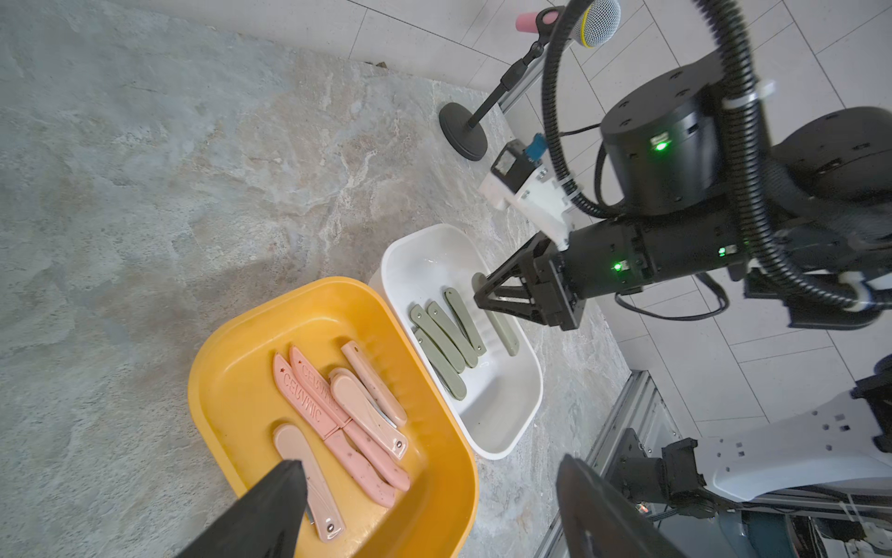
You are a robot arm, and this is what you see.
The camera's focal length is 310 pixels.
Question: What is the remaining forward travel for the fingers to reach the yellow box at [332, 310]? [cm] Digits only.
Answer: 20.6

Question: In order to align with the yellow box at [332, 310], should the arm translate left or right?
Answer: left

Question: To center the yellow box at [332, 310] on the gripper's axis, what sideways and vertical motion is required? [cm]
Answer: left 10.3; down 7.1

